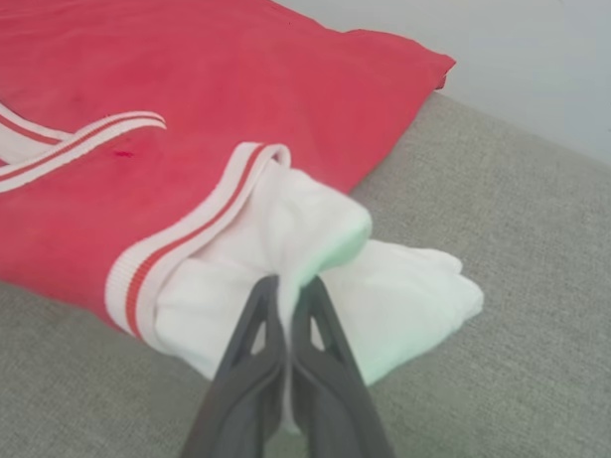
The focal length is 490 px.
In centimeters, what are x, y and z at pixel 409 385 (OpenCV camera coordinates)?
(4.3, 6.5, 20.9)

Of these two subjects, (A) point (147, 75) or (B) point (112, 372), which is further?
(A) point (147, 75)

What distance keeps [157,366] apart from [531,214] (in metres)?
0.21

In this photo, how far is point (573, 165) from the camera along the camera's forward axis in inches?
12.37

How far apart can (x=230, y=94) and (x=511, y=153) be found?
0.18 m

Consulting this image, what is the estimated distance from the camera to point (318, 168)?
235 millimetres

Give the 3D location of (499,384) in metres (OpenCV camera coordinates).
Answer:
(0.082, 0.066, 0.216)

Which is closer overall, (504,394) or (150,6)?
(504,394)

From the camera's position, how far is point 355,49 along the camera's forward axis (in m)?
0.32

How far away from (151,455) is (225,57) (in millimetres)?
205

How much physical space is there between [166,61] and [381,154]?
13.2cm

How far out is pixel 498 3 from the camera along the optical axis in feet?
1.32

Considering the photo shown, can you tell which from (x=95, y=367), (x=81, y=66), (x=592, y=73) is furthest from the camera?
(x=592, y=73)

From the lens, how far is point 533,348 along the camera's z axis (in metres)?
0.23

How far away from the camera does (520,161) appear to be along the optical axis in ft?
1.00

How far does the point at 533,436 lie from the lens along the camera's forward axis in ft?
0.68

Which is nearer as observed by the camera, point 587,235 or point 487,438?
point 487,438

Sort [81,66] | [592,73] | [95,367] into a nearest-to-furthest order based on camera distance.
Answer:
1. [95,367]
2. [81,66]
3. [592,73]

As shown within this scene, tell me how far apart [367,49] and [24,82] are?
8.32 inches

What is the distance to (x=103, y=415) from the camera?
185 mm

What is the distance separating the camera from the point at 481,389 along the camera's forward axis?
0.21m

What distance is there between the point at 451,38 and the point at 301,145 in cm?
27.8

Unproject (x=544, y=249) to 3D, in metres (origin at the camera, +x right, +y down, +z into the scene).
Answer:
(0.125, 0.011, 0.264)
